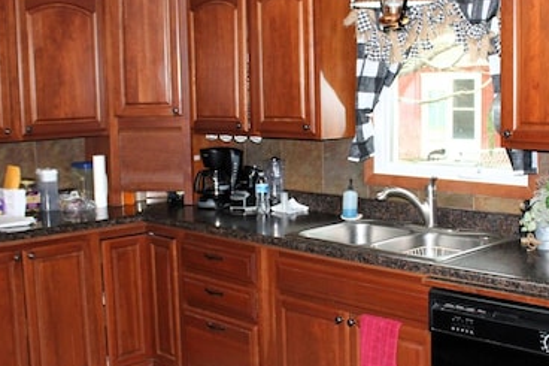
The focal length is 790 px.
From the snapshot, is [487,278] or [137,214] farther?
[137,214]

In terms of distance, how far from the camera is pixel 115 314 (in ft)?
14.0

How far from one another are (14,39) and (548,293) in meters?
2.97

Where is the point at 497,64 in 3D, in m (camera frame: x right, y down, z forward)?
(0.94, -0.50, 3.27)

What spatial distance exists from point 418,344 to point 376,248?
0.42 metres

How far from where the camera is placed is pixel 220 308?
3894mm

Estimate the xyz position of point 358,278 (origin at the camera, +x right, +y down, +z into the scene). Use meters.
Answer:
(0.34, 0.39, 3.21)

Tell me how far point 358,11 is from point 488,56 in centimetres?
73

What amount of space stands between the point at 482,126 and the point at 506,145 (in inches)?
19.3

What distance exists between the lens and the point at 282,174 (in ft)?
14.5

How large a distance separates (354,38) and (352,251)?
47.5 inches

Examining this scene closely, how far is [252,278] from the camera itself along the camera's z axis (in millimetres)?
3681

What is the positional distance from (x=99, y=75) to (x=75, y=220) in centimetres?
85

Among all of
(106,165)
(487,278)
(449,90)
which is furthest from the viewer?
(106,165)

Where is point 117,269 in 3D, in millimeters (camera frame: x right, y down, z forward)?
(-823, 455, 4236)

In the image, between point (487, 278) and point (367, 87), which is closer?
point (487, 278)

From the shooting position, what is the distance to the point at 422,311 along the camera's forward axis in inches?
118

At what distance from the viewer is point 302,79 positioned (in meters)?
3.82

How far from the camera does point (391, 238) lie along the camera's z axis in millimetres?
3712

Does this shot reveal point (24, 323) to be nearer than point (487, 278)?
No

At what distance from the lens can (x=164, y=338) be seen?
4.29 m

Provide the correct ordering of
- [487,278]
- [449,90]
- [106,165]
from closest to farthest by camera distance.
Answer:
1. [487,278]
2. [449,90]
3. [106,165]

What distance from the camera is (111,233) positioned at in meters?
4.20
